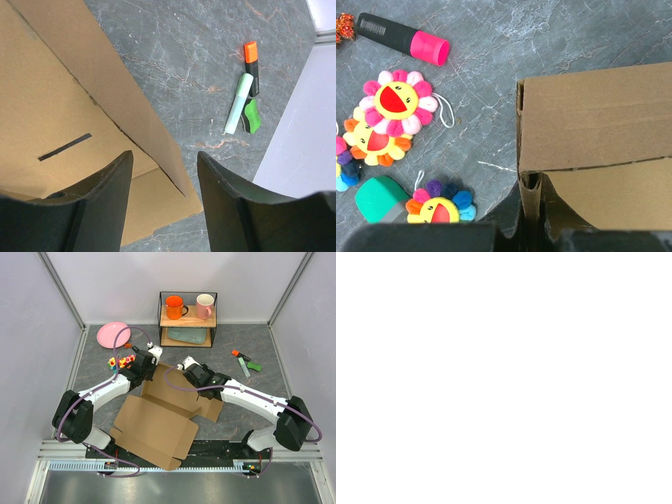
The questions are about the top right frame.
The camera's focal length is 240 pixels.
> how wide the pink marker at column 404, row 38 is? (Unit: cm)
2.7 centimeters.
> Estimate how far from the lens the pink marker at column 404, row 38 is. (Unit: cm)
23.9 centimeters.
